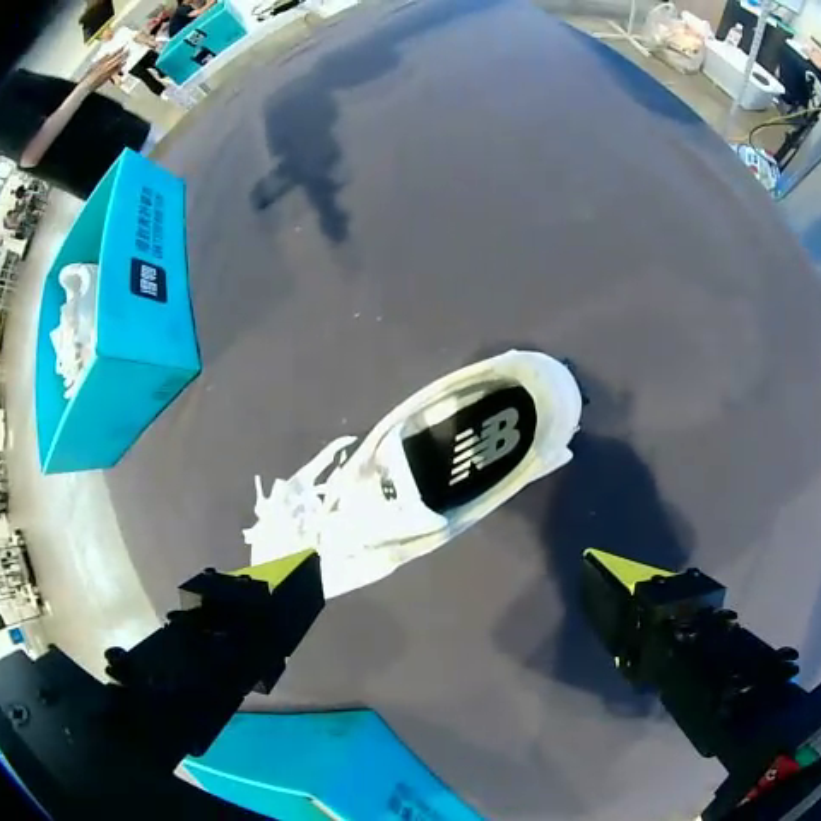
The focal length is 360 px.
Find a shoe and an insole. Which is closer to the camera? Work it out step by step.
Shoe: at (378, 500), depth ≈ 17.9 cm
Insole: at (462, 454), depth ≈ 23.9 cm
Compare the depths: 17.9 < 23.9
Closer: shoe
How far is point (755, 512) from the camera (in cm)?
22.7
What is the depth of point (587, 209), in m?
0.259
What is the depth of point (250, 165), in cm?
33.1
